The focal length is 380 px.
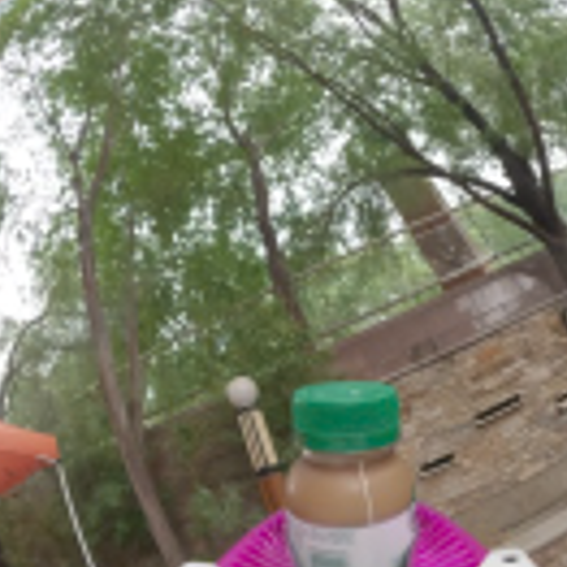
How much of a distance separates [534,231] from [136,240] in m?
4.279

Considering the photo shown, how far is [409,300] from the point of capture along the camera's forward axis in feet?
11.723

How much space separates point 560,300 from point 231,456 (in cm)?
359.9

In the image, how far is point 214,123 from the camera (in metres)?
3.958

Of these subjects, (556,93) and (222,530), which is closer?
(222,530)

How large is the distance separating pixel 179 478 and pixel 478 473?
2.712m

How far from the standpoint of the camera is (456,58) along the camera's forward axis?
373.5cm

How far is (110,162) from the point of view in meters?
3.854

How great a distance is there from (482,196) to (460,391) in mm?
2193

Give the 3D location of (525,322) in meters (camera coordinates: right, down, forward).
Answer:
(2.401, 0.308, 3.223)

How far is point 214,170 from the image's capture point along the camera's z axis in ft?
12.815

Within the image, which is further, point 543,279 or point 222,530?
point 543,279

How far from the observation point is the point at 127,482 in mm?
2729

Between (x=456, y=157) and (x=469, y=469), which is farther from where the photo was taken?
(x=456, y=157)

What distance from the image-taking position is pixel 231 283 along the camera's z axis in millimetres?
3591

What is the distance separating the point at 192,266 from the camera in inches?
145.34

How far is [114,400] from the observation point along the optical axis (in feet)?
9.785

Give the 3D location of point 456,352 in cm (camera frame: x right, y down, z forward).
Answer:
(163.4, 62.3, 328.6)

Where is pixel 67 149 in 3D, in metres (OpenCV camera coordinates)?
(-2.736, -1.782, 3.885)

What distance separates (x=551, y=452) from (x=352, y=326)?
7.694 ft

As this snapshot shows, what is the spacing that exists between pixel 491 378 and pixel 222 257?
111.82 inches
